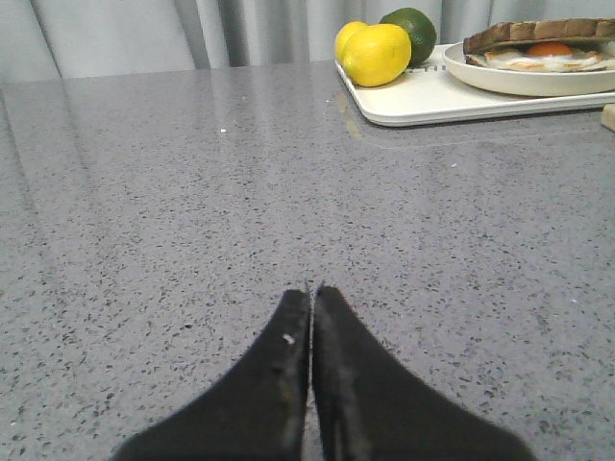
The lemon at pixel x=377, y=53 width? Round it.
approx. 3 in
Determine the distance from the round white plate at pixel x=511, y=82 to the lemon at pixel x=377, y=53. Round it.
approx. 5 in
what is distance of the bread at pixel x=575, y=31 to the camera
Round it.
approx. 18 in
